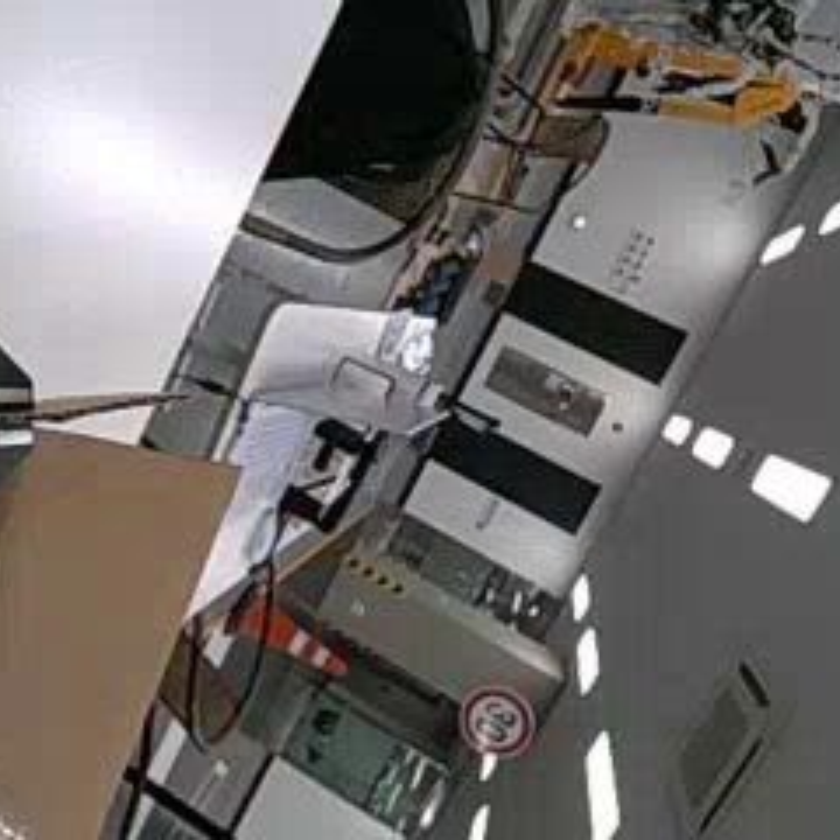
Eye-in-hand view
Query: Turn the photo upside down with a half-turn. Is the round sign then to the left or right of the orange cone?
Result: left
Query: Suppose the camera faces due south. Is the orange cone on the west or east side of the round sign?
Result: east
